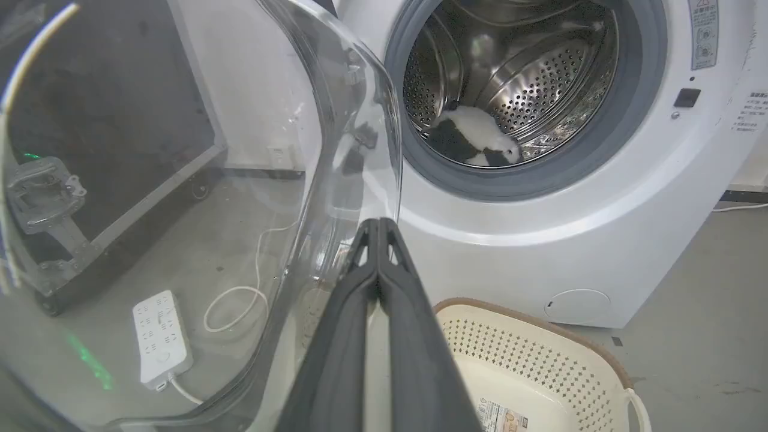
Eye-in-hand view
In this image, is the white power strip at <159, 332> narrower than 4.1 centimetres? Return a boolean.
false
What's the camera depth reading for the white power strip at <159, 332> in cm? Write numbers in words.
sixty-five centimetres
